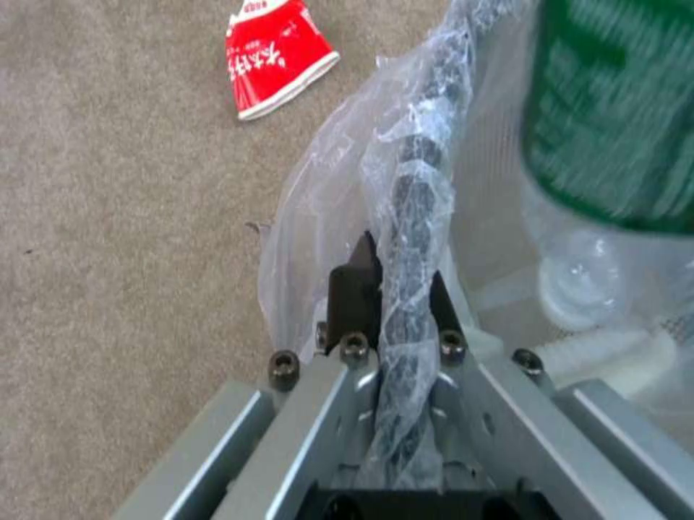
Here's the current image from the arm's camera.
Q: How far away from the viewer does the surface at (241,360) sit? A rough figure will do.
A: 0.39 meters
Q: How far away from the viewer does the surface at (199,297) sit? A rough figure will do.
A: 0.40 meters
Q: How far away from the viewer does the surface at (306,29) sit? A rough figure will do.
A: 0.48 meters
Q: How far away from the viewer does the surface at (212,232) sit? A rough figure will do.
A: 0.42 meters
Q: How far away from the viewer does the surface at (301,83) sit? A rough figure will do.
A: 0.47 meters
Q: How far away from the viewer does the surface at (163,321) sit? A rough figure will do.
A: 0.39 meters
